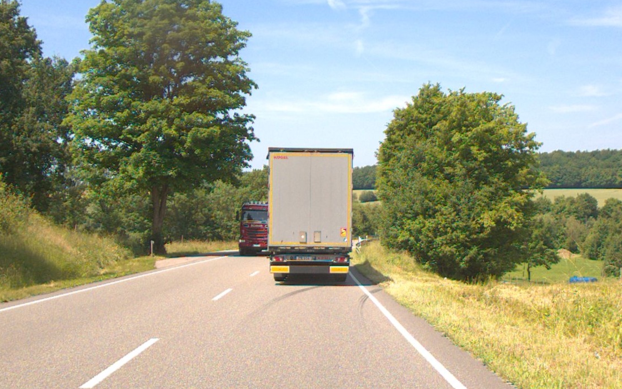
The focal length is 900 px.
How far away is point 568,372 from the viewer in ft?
31.1

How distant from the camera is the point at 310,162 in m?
26.1

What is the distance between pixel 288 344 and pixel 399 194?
43.6 metres

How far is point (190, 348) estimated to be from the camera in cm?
1179

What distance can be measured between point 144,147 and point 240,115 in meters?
8.34

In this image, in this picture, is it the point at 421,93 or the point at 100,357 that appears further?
the point at 421,93

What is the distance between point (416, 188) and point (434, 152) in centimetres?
331

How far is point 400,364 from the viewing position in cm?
1048

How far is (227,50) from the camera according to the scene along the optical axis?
59.8 metres

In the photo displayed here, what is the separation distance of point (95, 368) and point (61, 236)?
3195cm

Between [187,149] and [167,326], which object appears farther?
[187,149]

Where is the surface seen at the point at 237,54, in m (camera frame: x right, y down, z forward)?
(-5.20, -9.50, 64.37)

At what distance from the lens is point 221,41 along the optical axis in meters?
60.2

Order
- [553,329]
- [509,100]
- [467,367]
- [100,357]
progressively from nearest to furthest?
1. [467,367]
2. [100,357]
3. [553,329]
4. [509,100]

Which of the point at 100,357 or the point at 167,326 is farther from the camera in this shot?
the point at 167,326

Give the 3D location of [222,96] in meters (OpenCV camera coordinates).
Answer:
(-5.66, -5.97, 57.82)

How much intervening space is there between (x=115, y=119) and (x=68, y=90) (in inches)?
273

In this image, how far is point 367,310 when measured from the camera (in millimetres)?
17791

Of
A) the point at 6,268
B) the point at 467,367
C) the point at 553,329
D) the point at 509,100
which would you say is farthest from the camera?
the point at 509,100

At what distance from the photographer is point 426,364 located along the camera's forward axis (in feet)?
34.4

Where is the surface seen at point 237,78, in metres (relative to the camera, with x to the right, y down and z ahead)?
(-4.93, -7.49, 61.21)

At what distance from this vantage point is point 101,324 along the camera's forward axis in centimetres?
1481

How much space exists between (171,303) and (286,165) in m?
7.77
